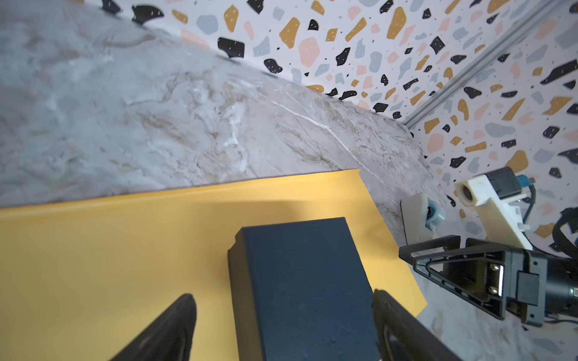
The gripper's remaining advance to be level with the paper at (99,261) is 0.071 m.
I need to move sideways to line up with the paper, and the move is 0.167 m left.
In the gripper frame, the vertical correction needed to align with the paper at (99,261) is 0.048 m down.
